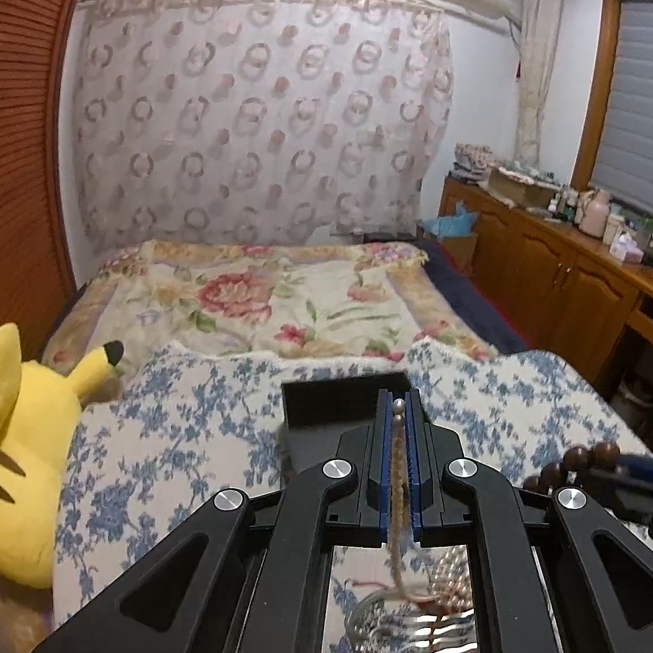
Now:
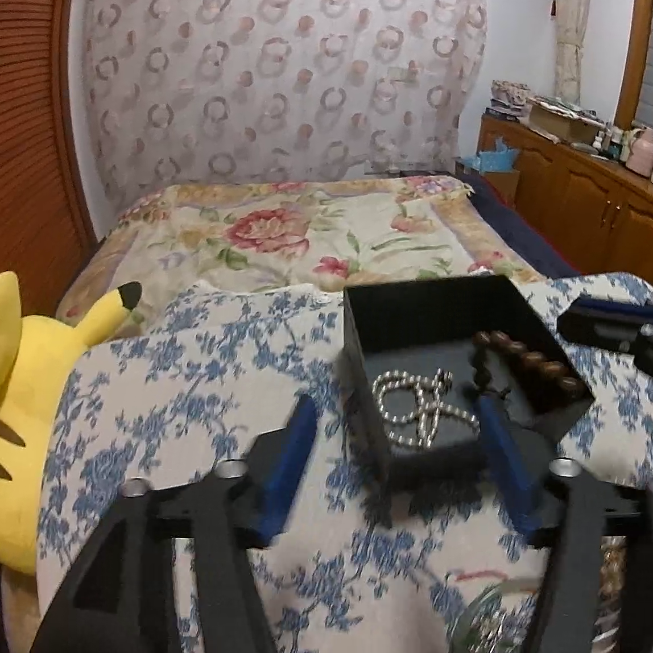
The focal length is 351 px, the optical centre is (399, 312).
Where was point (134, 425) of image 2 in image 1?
[133, 469]
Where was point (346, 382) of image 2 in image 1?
[283, 448]
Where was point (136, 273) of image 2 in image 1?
[117, 327]
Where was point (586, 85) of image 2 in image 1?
[545, 147]
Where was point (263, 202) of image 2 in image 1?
[232, 264]
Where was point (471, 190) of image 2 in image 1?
[426, 258]
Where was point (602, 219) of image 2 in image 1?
[552, 281]
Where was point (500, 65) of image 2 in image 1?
[464, 128]
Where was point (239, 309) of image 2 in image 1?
[207, 372]
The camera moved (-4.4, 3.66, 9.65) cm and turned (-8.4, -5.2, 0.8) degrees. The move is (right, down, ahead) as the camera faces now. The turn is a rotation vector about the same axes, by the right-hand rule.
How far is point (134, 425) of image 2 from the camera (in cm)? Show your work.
Match in image 1: (133, 469)
Lens distortion: too large to triangulate
Depth ≈ 18.7 cm
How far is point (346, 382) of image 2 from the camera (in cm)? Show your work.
Match in image 1: (283, 448)
Lens distortion: too large to triangulate
Depth ≈ 24.5 cm
